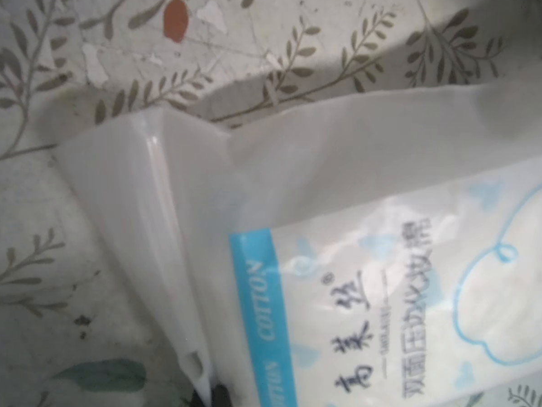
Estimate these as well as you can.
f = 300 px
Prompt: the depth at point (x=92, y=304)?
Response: 7.7 cm

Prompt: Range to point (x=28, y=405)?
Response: 7.0 cm

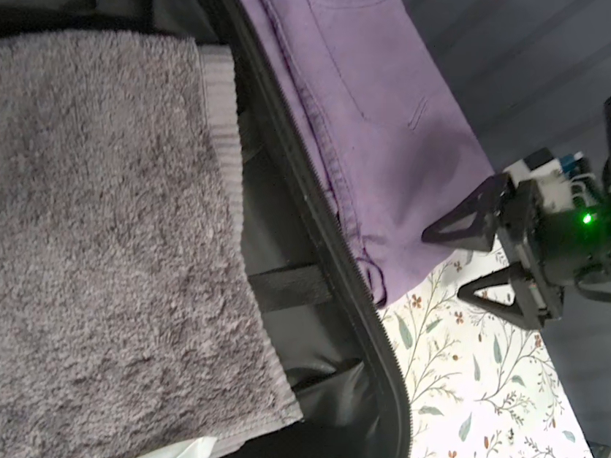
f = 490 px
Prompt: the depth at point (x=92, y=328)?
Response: 23.6 cm

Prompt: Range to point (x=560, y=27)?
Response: 54.2 cm

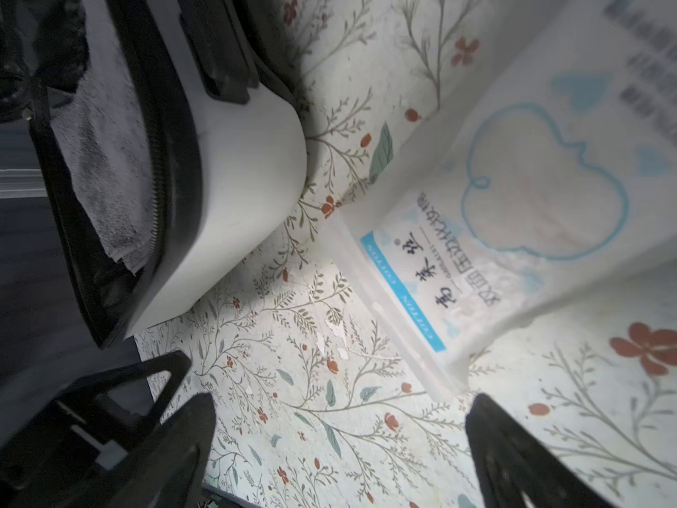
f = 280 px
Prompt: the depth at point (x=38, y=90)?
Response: 35.2 cm

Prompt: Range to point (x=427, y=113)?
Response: 14.2 cm

